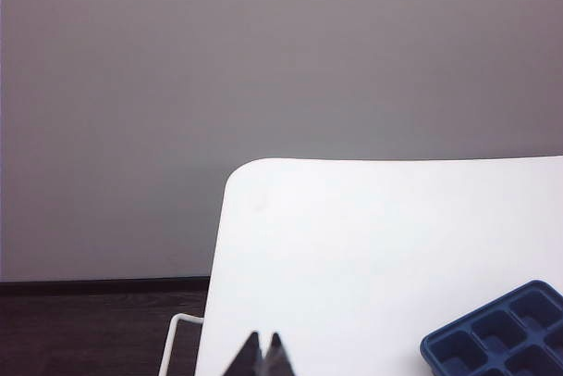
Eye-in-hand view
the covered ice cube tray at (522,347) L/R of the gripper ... right
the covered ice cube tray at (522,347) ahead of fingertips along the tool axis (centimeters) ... 13
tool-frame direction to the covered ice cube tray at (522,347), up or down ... down
